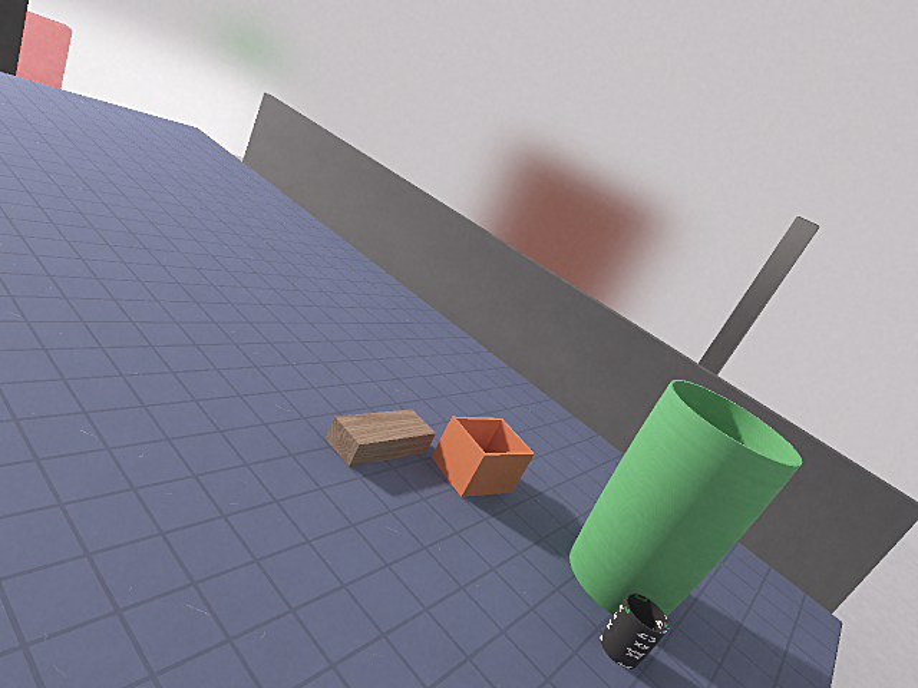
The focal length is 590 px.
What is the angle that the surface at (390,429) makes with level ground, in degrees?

about 0 deg

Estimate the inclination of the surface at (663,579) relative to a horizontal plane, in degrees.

about 86 deg

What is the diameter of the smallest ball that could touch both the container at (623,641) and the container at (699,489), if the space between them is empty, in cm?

about 1.4 centimeters

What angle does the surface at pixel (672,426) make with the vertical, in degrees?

about 0 deg

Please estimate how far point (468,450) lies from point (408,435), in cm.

about 5.7 centimeters

